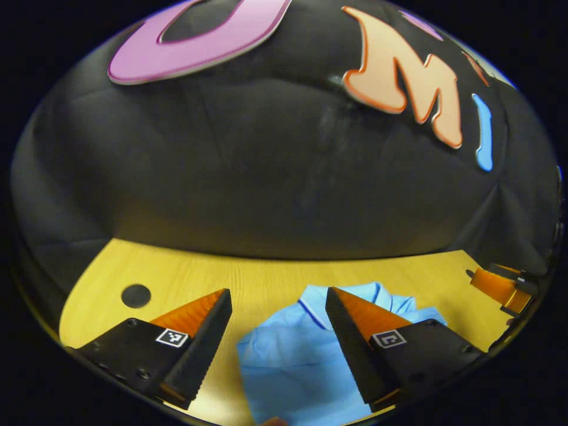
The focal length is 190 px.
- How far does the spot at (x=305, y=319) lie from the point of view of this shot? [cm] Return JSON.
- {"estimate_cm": 22.8}
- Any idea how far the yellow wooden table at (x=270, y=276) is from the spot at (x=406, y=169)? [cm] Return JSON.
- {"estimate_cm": 30.2}
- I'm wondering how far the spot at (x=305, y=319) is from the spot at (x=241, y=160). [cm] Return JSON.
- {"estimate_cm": 25.7}
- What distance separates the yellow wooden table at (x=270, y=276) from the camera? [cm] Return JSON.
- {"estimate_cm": 30.7}
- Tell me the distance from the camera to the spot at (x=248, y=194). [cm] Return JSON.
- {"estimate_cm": 24.6}
